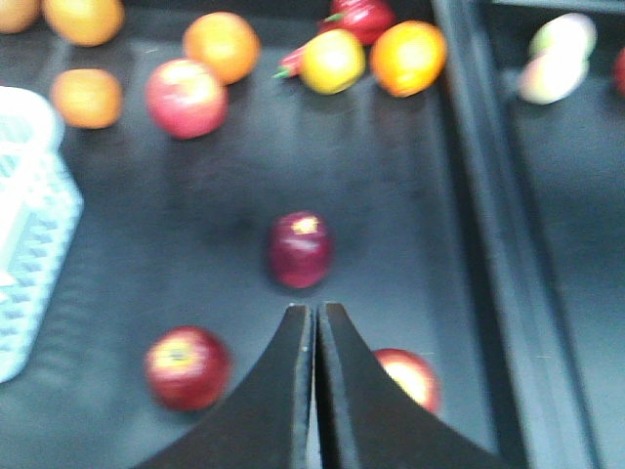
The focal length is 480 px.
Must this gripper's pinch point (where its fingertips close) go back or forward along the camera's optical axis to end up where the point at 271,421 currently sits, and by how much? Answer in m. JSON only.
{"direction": "back", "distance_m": 0.051}

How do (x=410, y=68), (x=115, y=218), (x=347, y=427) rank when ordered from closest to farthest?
1. (x=347, y=427)
2. (x=115, y=218)
3. (x=410, y=68)

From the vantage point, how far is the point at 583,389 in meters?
0.49

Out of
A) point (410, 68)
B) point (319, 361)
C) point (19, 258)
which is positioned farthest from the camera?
point (410, 68)

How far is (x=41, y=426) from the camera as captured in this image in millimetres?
458

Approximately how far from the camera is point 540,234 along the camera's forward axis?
59.5 centimetres

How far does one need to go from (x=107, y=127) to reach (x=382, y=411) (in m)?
0.66

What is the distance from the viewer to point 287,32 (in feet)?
2.53

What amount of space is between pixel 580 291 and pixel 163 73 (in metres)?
0.55

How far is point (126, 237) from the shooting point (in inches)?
22.25

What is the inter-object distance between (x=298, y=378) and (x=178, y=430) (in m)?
0.44

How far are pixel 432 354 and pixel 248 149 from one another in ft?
1.13

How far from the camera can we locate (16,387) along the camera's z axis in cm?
47.3

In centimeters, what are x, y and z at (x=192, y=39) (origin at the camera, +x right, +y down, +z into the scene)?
(-16.3, -24.5, 65.7)

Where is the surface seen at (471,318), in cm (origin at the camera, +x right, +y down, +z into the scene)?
(17.6, 11.0, 53.6)

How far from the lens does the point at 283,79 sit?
716 millimetres

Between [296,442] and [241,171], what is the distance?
0.57 m

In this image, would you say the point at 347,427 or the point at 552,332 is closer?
the point at 347,427

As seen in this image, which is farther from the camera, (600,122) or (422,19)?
(422,19)

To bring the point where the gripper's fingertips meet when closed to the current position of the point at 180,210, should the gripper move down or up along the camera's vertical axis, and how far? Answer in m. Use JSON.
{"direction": "up", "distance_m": 0.041}

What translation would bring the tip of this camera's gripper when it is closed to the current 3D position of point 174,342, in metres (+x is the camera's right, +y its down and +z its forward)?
(-0.123, 0.079, 0.307)

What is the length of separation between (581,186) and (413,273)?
27.1 centimetres

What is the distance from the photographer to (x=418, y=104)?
70.5 cm

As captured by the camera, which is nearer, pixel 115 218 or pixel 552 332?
pixel 552 332

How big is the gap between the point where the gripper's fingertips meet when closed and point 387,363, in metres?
0.33

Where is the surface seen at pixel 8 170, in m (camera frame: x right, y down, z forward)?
(-0.336, -0.054, 0.534)

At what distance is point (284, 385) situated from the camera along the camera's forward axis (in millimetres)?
80
